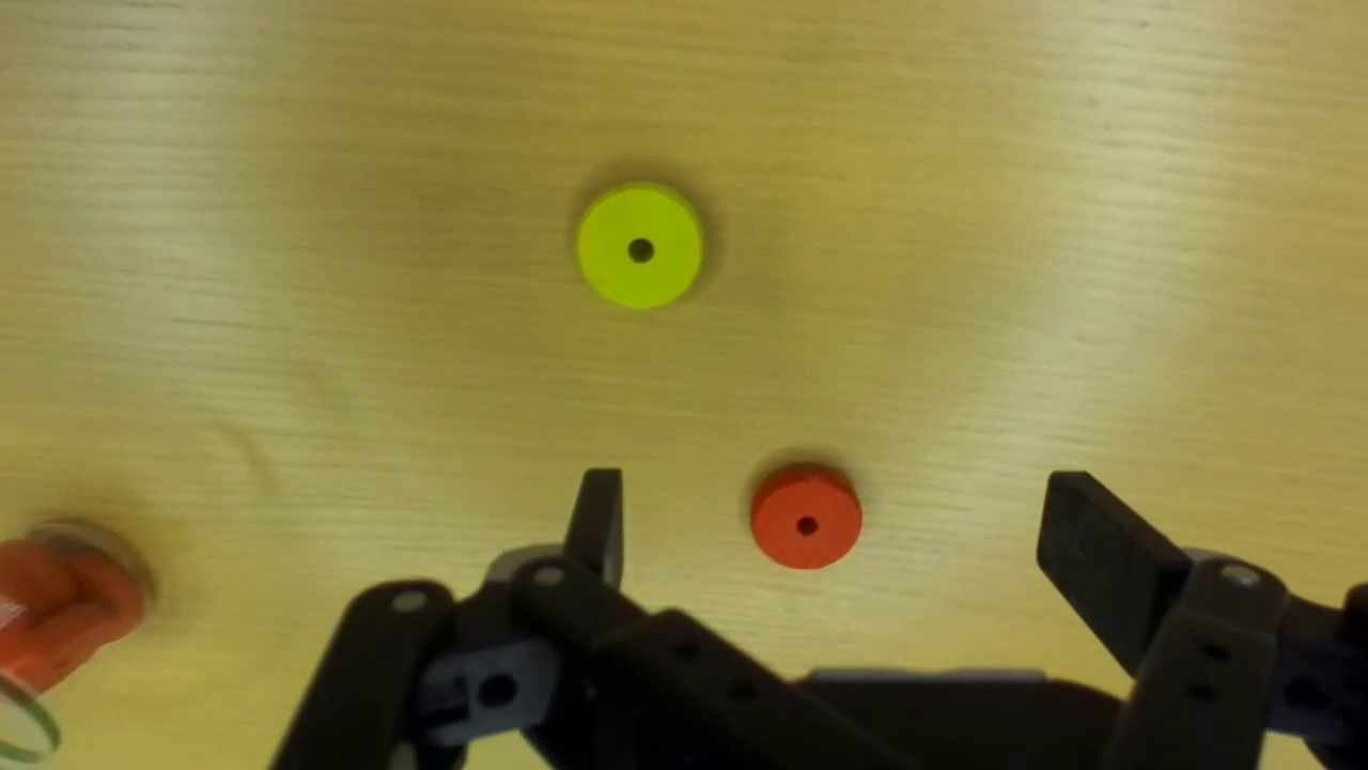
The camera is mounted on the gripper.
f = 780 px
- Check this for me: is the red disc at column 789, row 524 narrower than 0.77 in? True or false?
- false
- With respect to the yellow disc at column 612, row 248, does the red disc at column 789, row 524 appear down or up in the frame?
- down
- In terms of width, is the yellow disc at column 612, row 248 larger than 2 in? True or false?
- false
